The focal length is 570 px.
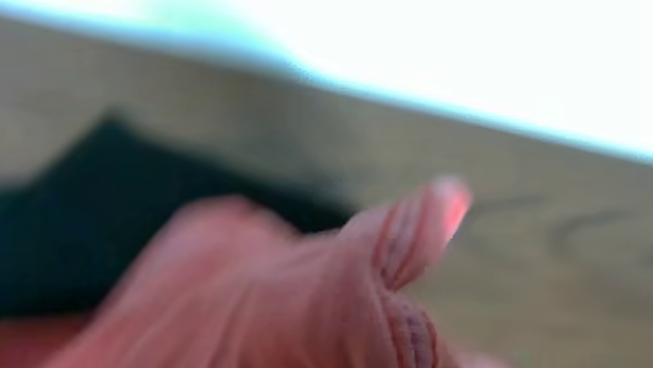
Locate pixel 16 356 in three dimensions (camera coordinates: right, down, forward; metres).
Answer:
(-0.155, 0.088, 0.303)

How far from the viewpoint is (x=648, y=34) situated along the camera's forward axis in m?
0.368

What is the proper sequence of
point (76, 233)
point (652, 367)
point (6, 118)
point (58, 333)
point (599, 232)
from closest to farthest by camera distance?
point (58, 333), point (76, 233), point (6, 118), point (652, 367), point (599, 232)

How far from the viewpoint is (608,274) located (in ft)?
1.456

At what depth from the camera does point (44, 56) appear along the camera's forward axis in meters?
0.410

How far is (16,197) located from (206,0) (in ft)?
0.550

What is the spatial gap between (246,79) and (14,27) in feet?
0.502

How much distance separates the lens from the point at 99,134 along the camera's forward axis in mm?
393

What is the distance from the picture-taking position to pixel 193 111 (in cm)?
41.9

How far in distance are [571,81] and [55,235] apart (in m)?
0.366

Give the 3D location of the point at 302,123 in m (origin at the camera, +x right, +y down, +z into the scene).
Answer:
(-0.016, -0.045, 0.437)

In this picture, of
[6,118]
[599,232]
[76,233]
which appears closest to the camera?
[76,233]

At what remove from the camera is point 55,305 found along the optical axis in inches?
13.11

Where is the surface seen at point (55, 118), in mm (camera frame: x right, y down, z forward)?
(-171, -41, 392)

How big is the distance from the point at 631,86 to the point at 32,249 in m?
0.422

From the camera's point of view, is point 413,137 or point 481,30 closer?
point 481,30

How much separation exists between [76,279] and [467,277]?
0.838 ft

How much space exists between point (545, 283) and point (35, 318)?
342 mm

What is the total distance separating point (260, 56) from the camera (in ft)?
1.435

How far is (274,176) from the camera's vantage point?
41.0cm

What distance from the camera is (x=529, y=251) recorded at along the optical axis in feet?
1.425

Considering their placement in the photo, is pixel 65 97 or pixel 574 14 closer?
pixel 574 14

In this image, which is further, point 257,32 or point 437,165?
point 437,165
